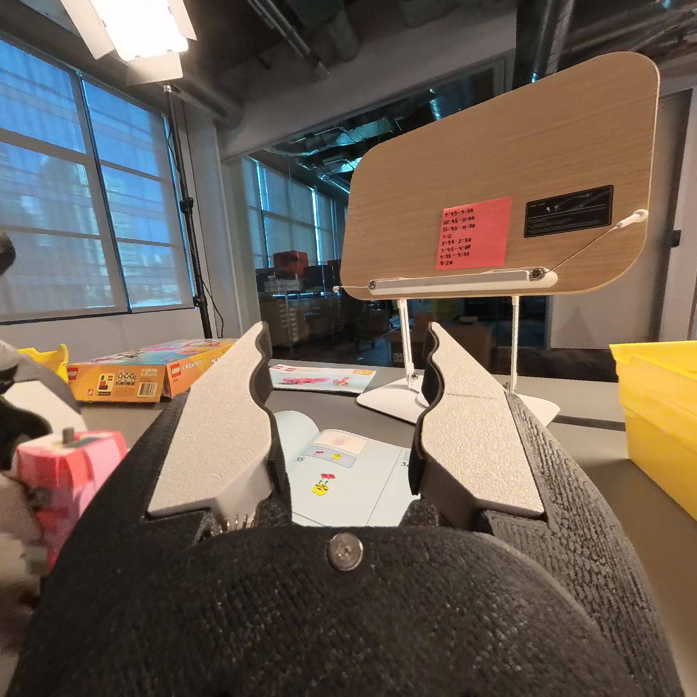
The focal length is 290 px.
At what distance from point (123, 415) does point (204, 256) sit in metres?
3.62

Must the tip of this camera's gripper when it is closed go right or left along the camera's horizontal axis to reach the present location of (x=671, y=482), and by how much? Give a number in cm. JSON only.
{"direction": "right", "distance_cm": 22.7}

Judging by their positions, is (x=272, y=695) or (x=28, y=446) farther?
(x=28, y=446)

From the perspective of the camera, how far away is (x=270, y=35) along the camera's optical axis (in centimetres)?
260.0

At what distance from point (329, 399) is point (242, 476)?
382 millimetres

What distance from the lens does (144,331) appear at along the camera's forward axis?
116.82 inches

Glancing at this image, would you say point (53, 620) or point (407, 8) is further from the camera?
point (407, 8)

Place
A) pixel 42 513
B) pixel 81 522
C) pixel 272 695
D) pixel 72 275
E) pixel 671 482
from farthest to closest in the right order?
1. pixel 72 275
2. pixel 671 482
3. pixel 42 513
4. pixel 81 522
5. pixel 272 695

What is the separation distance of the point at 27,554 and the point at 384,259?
409 mm

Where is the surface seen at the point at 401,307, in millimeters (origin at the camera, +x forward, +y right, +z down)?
(420, 76, -59)

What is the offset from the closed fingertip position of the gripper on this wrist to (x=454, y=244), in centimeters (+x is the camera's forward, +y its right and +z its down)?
(20.1, 12.9, -11.2)

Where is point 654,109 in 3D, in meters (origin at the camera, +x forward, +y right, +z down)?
(0.260, 0.272, -0.213)

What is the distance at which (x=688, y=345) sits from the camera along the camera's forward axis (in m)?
0.23

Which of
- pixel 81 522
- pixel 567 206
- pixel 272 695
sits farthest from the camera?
pixel 567 206

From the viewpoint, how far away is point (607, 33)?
2.23 metres

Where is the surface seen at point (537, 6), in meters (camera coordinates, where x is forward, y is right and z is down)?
(2.011, 1.302, -2.351)

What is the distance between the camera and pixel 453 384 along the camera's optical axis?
0.09 m

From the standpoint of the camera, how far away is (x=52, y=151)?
236.7cm

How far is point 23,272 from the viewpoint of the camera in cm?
223.8

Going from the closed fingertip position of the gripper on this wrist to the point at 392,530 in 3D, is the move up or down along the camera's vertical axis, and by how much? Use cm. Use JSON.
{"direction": "down", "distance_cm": 4.7}

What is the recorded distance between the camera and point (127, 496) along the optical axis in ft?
0.20

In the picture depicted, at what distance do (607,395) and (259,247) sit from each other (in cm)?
459.4

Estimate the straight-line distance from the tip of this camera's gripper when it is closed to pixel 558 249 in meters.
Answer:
0.27

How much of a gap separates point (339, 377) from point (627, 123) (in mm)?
461

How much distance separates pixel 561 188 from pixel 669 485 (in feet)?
0.90

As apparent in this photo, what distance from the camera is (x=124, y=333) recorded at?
9.245ft

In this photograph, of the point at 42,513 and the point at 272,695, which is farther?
the point at 42,513
